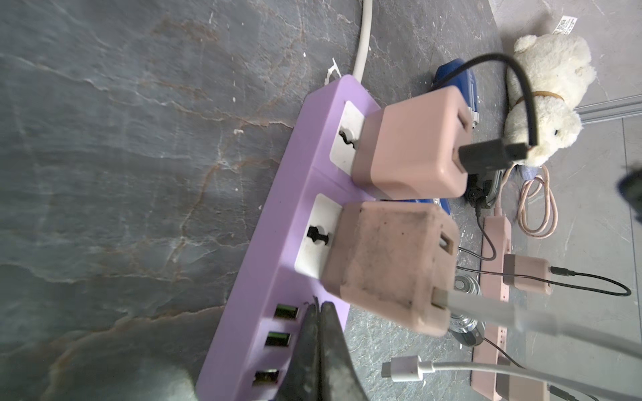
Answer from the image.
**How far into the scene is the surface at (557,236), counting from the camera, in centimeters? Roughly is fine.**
roughly 62 cm

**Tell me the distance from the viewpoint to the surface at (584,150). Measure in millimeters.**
roughly 625 mm

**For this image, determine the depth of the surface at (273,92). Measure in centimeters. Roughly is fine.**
roughly 12 cm

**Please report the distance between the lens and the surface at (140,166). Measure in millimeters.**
roughly 86 mm

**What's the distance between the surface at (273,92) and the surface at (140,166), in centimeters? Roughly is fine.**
roughly 7 cm

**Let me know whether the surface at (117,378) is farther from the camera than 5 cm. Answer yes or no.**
yes

